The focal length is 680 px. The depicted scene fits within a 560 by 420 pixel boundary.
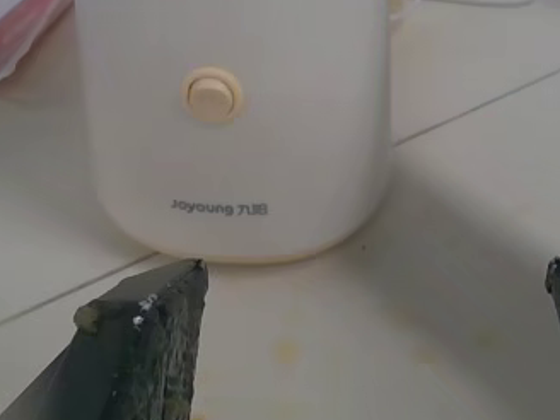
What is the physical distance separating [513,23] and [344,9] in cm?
28.3

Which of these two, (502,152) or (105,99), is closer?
(105,99)

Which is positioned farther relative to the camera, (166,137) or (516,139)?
(516,139)

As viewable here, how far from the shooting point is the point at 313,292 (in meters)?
0.283

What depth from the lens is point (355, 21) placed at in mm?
250

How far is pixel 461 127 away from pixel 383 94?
11.3 cm

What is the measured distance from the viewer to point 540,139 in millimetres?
361

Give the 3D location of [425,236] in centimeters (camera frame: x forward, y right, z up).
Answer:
(30.7, 6.7, -1.2)

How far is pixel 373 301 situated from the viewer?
277 millimetres

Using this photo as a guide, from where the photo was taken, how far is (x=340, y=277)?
0.290 metres

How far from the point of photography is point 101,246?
0.313 meters

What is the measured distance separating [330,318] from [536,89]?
0.225 m

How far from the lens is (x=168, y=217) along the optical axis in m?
0.278

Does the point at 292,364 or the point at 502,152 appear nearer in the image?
the point at 292,364

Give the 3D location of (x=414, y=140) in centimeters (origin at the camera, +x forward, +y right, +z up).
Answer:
(36.3, 7.3, 3.8)

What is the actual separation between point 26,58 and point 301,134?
29.9cm

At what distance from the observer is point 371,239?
30.8cm

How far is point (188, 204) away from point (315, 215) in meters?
0.052

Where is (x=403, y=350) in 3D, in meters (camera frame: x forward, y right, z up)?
(0.253, 0.047, -0.054)

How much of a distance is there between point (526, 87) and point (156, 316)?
376 mm

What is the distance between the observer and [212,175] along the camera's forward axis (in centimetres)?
26.3
